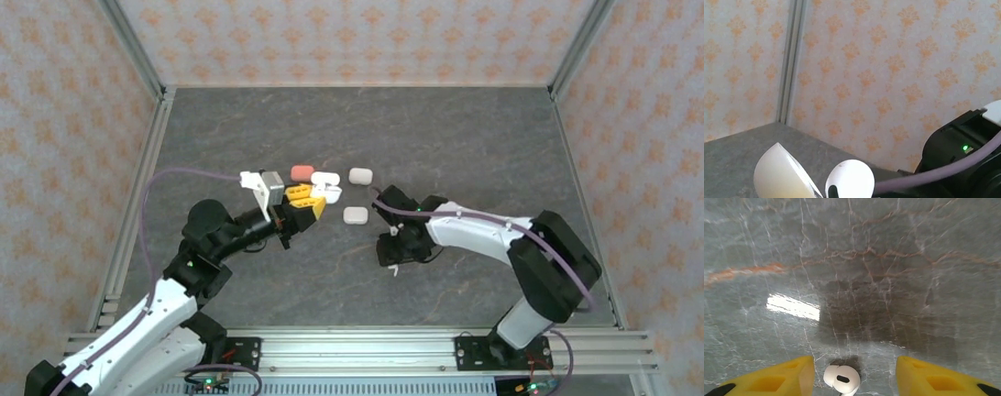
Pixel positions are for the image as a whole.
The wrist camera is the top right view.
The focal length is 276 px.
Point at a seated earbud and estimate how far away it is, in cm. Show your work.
Position in the image: (850, 179)
Edges: (826, 181), (874, 181)
Span in pixels = 874 - 826 = 48 px
Physical span ≈ 1.7 cm
Depth = focal length * physical span / span in pixels = 276 * 1.7 / 48 = 9.8 cm
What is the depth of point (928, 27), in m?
0.69
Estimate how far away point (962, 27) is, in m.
0.66
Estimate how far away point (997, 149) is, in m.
0.21
